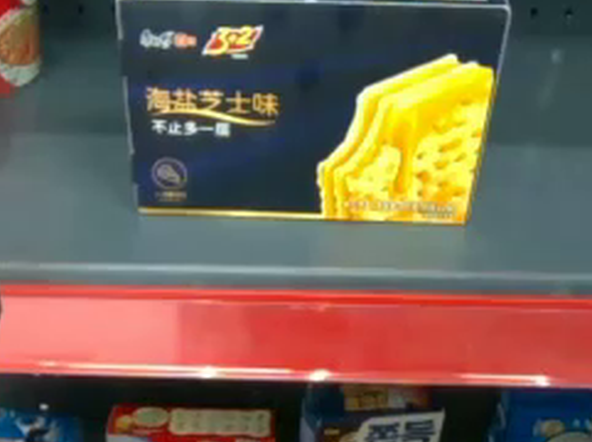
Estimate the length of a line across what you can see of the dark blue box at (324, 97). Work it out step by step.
True span: about 15.3 cm
Endpoints: (125, 91), (489, 103)
Span in pixels = sqrt((489 - 125)^2 + (103 - 91)^2) = 364 px
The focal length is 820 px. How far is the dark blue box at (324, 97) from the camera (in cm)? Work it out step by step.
Depth = focal length * true span / span in pixels = 820 * 15.3 / 364 = 34.5 cm
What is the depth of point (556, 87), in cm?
49.8
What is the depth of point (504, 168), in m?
0.424
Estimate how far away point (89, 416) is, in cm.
72.5
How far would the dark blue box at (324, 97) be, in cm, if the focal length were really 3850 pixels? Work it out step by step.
Depth = focal length * true span / span in pixels = 3850 * 15.3 / 364 = 161.8 cm
